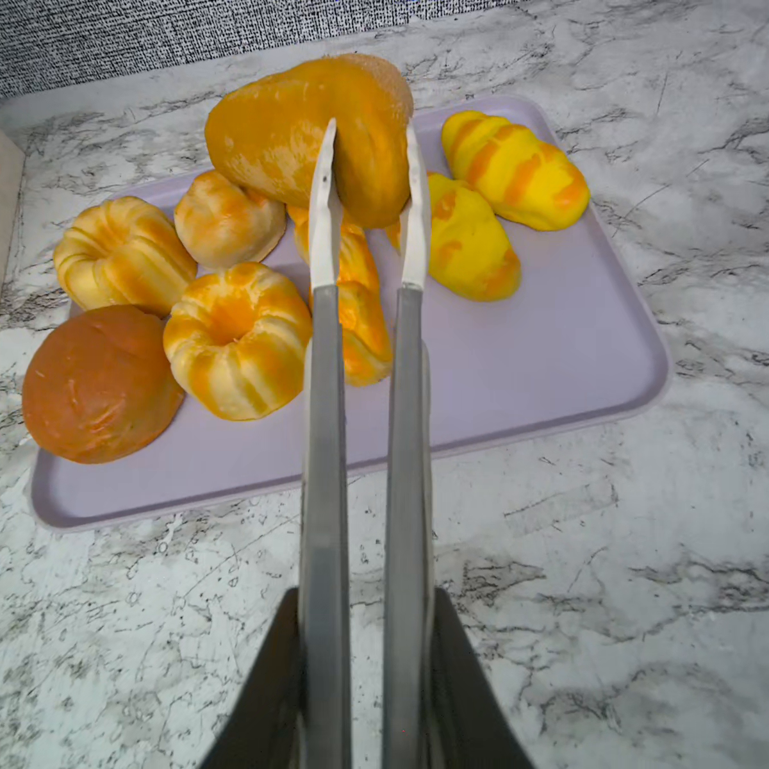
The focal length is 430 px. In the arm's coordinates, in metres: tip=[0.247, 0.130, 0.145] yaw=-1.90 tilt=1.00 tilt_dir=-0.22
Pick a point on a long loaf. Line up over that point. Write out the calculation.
Long loaf: at (282, 133)
Spot straight below the gripper: (368, 616)
Gap right in the picture ≈ -0.033 m
Gap up in the picture ≈ 0.160 m
Picture right, in the arm's axes = (cos(yaw), sin(yaw)) = (cos(-1.90), sin(-1.90)) = (-0.323, -0.946)
Picture up, in the arm's axes = (-sin(yaw), cos(yaw)) = (0.946, -0.323)
Move = gap right * picture right + gap up * picture up = -0.033 * (-0.323, -0.946) + 0.160 * (0.946, -0.323) = (0.162, -0.020) m
Target = tip + move = (0.247, 0.130) + (0.162, -0.020) = (0.409, 0.110) m
Distance to move = sqrt(0.162^2 + (-0.020)^2) = 0.163 m
Lined up to begin with (within 0.02 m)? 0.163 >= 0.02, so no
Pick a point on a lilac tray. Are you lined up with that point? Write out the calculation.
Lilac tray: at (542, 347)
Spot straight below the gripper: (368, 616)
Gap right in the picture ≈ 0.086 m
Gap up in the picture ≈ 0.136 m
Picture right, in the arm's axes = (cos(yaw), sin(yaw)) = (cos(-1.90), sin(-1.90)) = (-0.323, -0.946)
Picture up, in the arm's axes = (-sin(yaw), cos(yaw)) = (0.946, -0.323)
Move = gap right * picture right + gap up * picture up = 0.086 * (-0.323, -0.946) + 0.136 * (0.946, -0.323) = (0.101, -0.125) m
Target = tip + move = (0.247, 0.130) + (0.101, -0.125) = (0.348, 0.005) m
Distance to move = sqrt(0.101^2 + (-0.125)^2) = 0.161 m
Lined up (within 0.02 m)? 0.161 >= 0.02, so no
